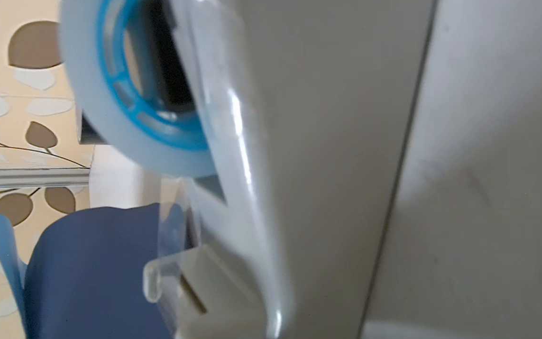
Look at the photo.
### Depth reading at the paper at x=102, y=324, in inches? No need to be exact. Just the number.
5

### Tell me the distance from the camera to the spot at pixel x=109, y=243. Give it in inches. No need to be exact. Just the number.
6

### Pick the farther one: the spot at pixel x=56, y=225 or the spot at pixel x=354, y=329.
spot at pixel x=56, y=225

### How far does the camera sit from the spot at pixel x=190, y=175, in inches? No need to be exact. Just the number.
3

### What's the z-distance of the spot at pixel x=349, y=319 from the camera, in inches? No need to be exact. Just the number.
3

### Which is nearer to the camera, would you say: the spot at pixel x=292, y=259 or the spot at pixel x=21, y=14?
spot at pixel x=292, y=259

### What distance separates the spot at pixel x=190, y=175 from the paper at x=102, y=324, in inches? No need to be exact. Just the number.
4

